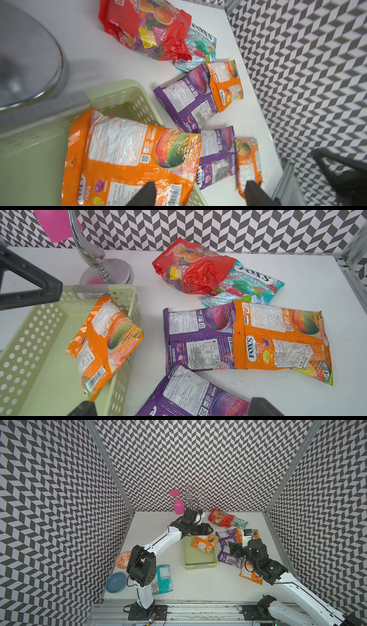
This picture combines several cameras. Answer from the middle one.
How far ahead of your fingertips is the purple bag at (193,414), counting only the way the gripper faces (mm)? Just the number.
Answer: 108
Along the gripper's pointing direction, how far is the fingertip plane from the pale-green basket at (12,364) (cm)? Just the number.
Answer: 16
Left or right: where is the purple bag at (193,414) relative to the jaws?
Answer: right
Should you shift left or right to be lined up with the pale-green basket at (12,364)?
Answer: left
